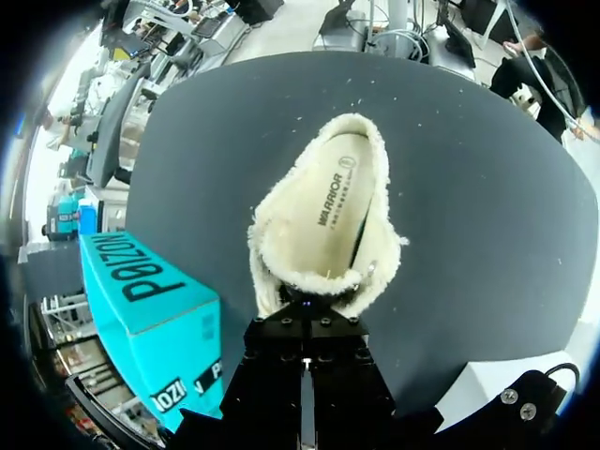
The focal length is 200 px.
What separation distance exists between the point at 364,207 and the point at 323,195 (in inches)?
1.34

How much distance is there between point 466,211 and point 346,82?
20.9cm

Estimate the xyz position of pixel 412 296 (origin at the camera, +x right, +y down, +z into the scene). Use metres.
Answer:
(0.115, 0.071, 0.185)

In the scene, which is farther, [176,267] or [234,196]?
[176,267]

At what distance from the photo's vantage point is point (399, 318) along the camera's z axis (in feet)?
0.619

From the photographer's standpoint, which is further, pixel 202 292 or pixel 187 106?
pixel 187 106

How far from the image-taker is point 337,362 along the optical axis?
64mm

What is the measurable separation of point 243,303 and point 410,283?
0.694ft

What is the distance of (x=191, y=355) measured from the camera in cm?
20.2

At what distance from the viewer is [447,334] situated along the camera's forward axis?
16.8cm

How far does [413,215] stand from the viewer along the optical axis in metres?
0.183

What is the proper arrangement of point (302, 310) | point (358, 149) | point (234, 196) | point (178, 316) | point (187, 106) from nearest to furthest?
point (302, 310) < point (358, 149) < point (178, 316) < point (234, 196) < point (187, 106)

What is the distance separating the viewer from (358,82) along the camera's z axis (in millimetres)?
192

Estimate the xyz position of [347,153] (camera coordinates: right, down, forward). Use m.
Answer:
(0.037, -0.069, 0.166)

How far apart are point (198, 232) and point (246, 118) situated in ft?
0.602

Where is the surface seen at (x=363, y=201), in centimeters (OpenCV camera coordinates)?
(4.6, -2.4, 15.5)

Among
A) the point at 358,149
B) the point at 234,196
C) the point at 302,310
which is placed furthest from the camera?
the point at 234,196

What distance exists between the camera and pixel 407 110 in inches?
6.94

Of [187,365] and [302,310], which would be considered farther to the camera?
[187,365]

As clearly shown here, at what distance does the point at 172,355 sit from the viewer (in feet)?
0.554

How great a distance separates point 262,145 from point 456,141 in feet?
0.780

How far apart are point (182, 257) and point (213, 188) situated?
0.133 meters

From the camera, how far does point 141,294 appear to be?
0.179 m
